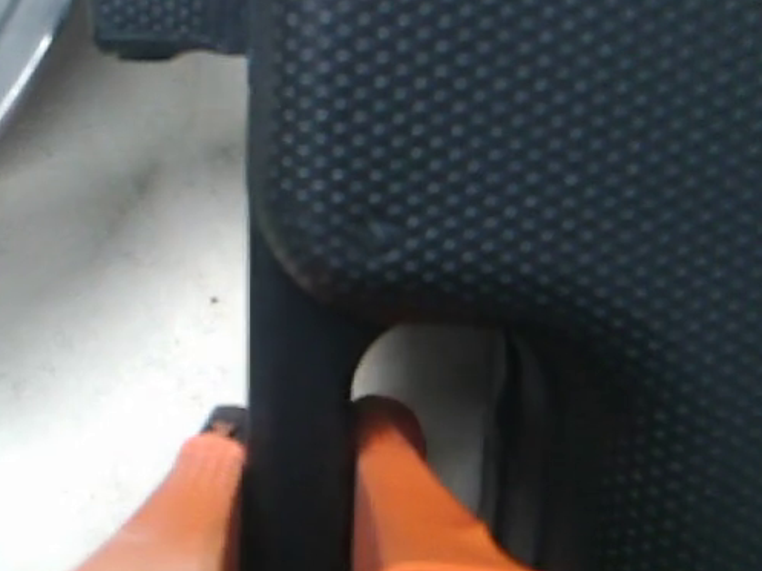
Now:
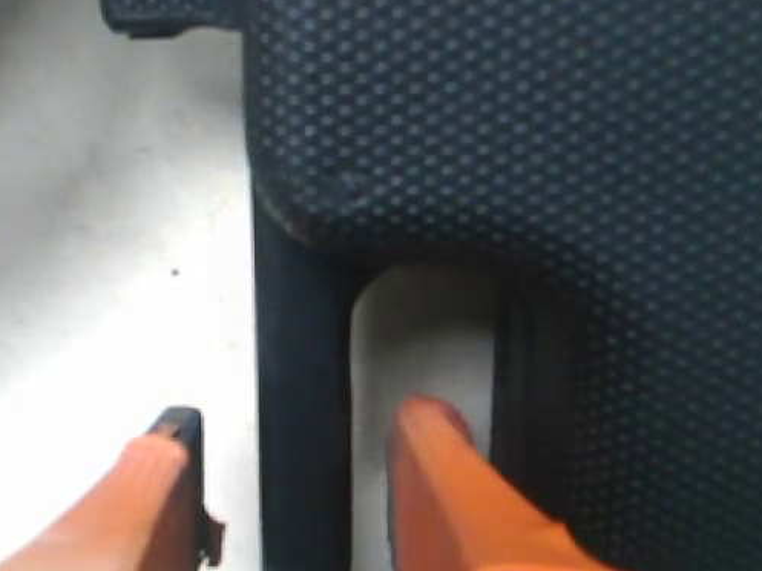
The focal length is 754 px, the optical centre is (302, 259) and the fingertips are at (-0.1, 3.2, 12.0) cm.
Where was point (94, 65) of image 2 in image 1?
[147, 102]
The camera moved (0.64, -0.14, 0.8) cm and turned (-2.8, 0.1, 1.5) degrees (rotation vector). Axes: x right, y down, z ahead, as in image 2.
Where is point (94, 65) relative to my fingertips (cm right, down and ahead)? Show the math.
Same point in image 1: (147, 102)
Lens distortion: small
With the camera's turn undone = (147, 102) rotated by (2.8, -0.1, -1.5) degrees = (139, 67)
Disparity in x = 139 − 94 = 45 px
Pixels from centre = 139 − 302 = -163 px
Depth = (focal length × move right − pixels from centre × move ahead) / disparity = (754 × 0.64 − (-163) × 0.8) / 45 = (482.56 − (-130.4)) / 45 = 612.96 / 45 = 13.6 cm
Right of the camera = (x − centre x) × depth / focal length = (94 − 302) × 13.6 / 754 = -3.8 cm
Down from the camera = (y − centre y) × depth / focal length = (65 − 259) × 13.6 / 754 = -3.5 cm
From the fingertips = (right, down, depth) − fingertips = (-3.8, -3.5, 13.6) − (-0.1, 3.2, 12.0) = (-3.7, -6.7, 1.6) cm
Between the fingers? no
